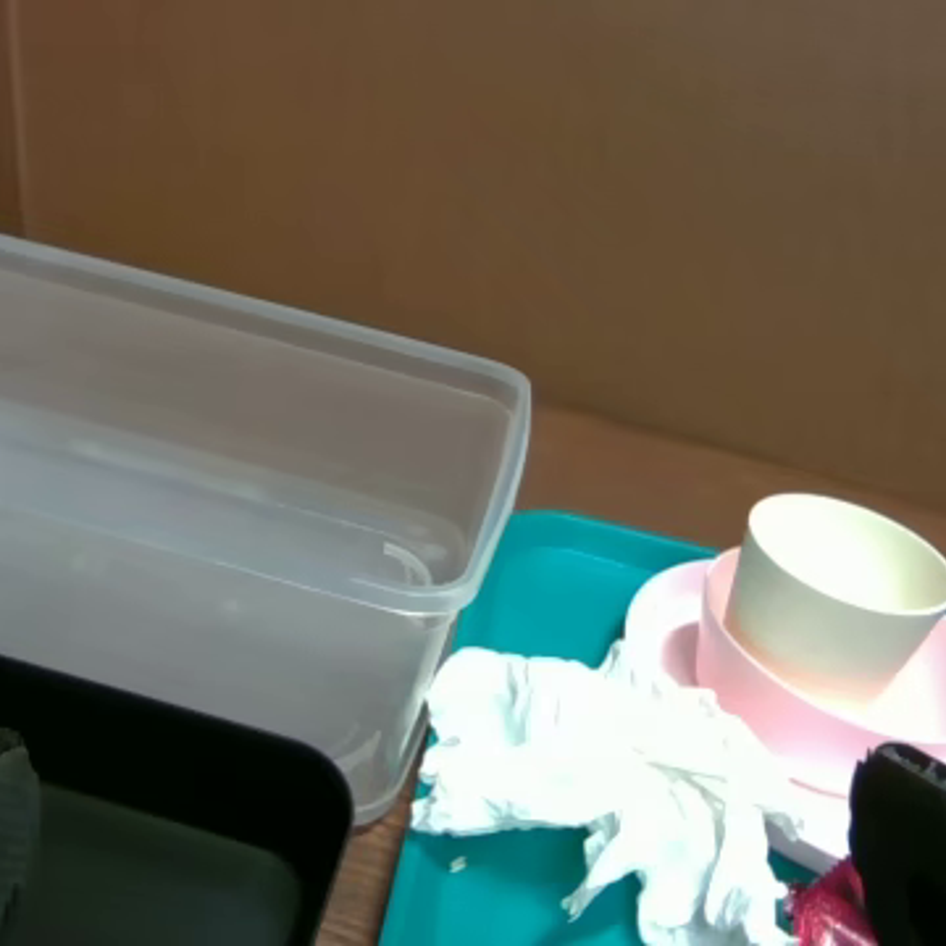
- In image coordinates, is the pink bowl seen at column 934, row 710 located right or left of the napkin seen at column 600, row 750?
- Right.
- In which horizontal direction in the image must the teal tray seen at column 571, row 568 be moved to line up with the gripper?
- Left.
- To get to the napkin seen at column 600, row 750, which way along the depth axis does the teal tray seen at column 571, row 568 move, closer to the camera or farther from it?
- Closer.
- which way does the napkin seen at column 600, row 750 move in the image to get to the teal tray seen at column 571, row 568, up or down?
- Up.
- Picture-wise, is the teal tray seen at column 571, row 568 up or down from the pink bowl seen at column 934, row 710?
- Up.
